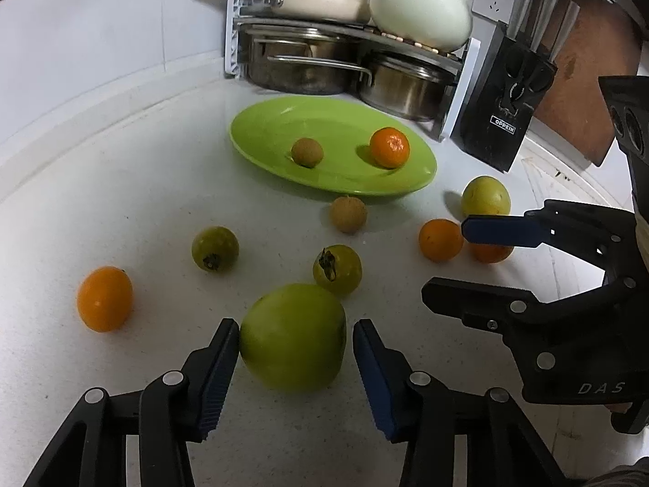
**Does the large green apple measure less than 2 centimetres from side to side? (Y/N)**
N

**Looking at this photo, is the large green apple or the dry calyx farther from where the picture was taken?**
The dry calyx

